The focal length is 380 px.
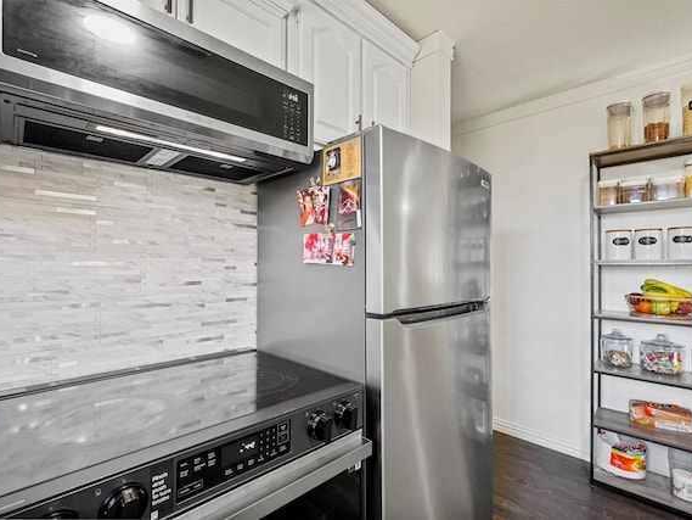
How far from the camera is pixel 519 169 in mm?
2764

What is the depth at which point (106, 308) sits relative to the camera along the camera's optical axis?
1.17 metres

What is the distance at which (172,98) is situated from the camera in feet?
2.91

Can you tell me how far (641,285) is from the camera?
7.24 feet

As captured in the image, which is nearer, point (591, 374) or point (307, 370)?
point (307, 370)

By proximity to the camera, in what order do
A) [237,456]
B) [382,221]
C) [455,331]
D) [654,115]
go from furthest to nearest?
[654,115], [455,331], [382,221], [237,456]

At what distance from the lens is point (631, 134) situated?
2.16 metres

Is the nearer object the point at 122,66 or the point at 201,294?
the point at 122,66

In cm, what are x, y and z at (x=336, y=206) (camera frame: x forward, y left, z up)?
(118, 3, 17)

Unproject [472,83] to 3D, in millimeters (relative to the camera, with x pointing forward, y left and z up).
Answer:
(2424, -825, 1147)

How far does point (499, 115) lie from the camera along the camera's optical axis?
2870 mm

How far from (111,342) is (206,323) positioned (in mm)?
305

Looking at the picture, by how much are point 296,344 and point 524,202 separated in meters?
2.17

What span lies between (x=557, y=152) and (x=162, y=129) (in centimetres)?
257

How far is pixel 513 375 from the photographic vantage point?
2.78 meters

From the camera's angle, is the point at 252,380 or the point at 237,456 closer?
the point at 237,456

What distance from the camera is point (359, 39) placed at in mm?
1615

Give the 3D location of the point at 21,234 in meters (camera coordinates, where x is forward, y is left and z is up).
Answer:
(1.04, 0.88, 0.07)

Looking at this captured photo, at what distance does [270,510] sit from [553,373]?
7.97 ft

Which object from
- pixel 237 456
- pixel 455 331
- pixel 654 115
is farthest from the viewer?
pixel 654 115

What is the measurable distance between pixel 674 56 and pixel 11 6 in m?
2.93

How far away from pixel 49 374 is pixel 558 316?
275 cm

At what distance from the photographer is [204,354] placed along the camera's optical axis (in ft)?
4.57
